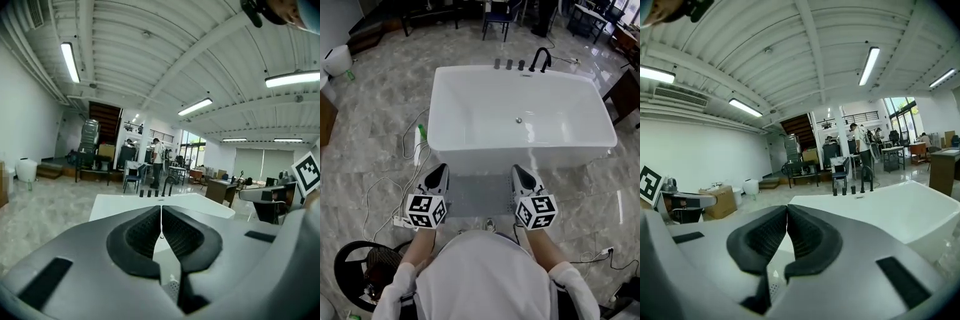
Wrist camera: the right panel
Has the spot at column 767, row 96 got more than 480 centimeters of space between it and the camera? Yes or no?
no

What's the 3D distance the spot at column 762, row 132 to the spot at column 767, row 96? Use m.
2.14

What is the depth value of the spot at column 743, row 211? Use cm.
180

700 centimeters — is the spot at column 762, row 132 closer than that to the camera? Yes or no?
yes

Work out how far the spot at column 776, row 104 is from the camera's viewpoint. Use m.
2.71

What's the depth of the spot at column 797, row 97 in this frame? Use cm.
230

